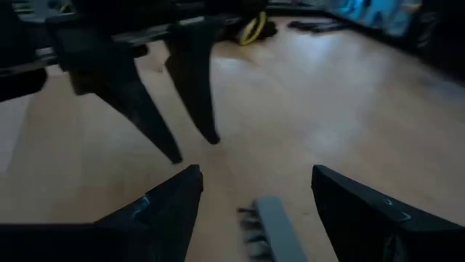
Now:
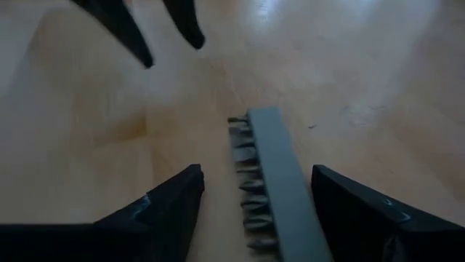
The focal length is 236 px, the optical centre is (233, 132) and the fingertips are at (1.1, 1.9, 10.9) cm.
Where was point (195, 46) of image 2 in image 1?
[211, 142]
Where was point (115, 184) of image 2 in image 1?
out of view
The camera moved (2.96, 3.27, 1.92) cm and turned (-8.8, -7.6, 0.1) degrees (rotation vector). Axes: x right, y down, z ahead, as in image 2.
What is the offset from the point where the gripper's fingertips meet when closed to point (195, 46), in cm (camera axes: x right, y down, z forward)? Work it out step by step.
Match in image 1: (211, 142)
Lens distortion: small
Corrected for the turn = (211, 142) rotated by (8.8, 7.6, -0.1) degrees = (242, 106)
Parallax in y = 106 - 46 = 60 px
Pixels from centre = 106 - 132 = -26 px
Depth = (focal length * move down - pixels from centre * move ahead) / parallax = (236 * 3.27 - (-26) * 1.92) / 60 = (771.72 - (-49.92)) / 60 = 821.64 / 60 = 13.7 cm
Right of the camera = (x - centre x) * depth / focal length = (195 - 233) * 13.7 / 236 = -2.2 cm
Down from the camera = (y - centre y) * depth / focal length = (46 - 132) * 13.7 / 236 = -5.0 cm
From the fingertips = (right, down, depth) - fingertips = (-2.2, -5.0, 13.7) - (1.1, 1.9, 10.9) = (-3.3, -6.9, 2.8) cm
Between the fingers? no
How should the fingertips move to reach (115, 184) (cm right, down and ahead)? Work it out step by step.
Match in image 1: out of view, so can't triangulate
Depth by eye ≈ 10.4 cm
Right of the camera = (x - centre x) * depth / focal length = (115 - 233) * 10.4 / 236 = -5.2 cm
Down from the camera = (y - centre y) * depth / focal length = (184 - 132) * 10.4 / 236 = 2.3 cm
From the fingertips = (right, down, depth) - fingertips = (-5.2, 2.3, 10.4) - (1.1, 1.9, 10.9) = (-6.3, 0.4, -0.5) cm
Between the fingers? no
